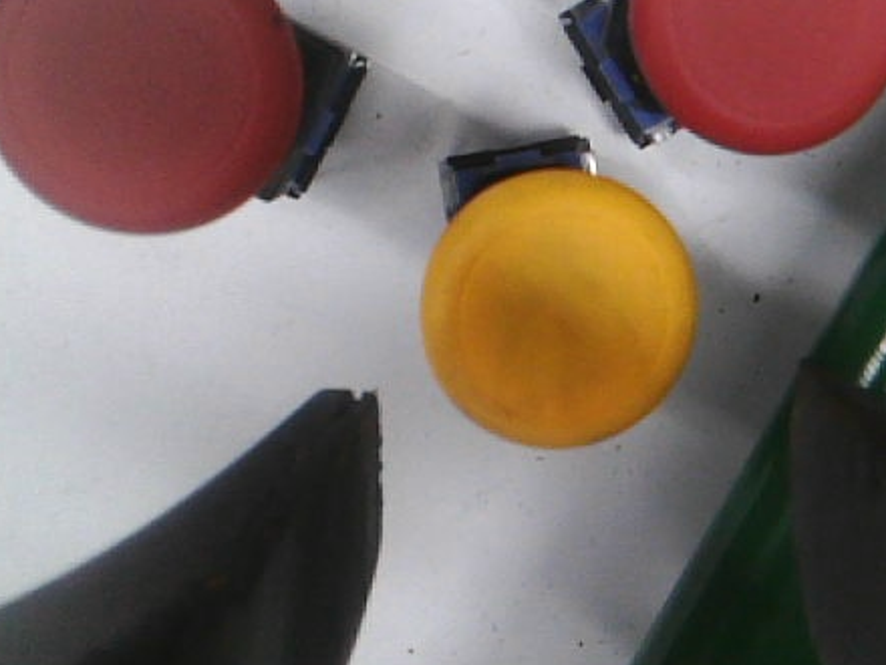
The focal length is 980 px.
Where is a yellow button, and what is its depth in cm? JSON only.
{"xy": [560, 289], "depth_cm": 13.3}
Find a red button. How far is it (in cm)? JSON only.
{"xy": [139, 75], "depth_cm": 12.3}
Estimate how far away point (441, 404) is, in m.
0.209
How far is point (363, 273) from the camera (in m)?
0.204
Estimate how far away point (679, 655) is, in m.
0.153
